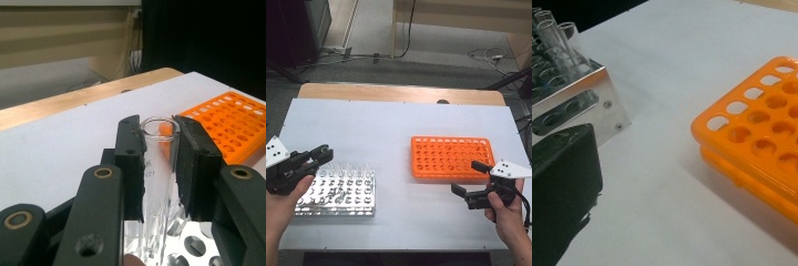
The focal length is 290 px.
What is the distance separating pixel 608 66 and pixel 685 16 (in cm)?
17.4

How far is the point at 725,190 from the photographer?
0.228 metres

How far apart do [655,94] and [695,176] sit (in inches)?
5.53

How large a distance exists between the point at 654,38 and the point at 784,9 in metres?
0.235

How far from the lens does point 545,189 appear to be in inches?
2.70

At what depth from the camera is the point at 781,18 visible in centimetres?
41.5

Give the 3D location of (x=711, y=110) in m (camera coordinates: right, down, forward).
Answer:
(0.038, -0.018, 0.231)

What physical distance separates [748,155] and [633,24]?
0.425 metres

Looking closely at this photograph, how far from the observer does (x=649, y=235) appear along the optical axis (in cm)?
22.1

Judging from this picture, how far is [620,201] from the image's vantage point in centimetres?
25.4

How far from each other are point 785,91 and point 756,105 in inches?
1.36

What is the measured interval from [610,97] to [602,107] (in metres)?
0.013

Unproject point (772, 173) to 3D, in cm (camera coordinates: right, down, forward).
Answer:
(6.7, 2.6, 17.0)

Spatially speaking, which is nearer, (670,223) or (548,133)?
(670,223)

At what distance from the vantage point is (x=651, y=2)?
60.1 cm

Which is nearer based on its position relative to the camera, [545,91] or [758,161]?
[758,161]

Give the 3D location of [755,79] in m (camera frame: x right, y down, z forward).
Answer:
(0.080, -0.048, 0.244)

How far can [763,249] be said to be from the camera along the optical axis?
18.5 cm

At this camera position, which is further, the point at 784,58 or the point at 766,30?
the point at 766,30

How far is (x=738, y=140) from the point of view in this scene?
0.205 m

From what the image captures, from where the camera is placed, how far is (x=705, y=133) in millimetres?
214

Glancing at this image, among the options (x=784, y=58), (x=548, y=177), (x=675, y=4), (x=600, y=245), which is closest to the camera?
(x=548, y=177)

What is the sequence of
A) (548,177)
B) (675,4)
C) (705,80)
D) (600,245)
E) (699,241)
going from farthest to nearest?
(675,4) > (705,80) > (600,245) > (699,241) > (548,177)
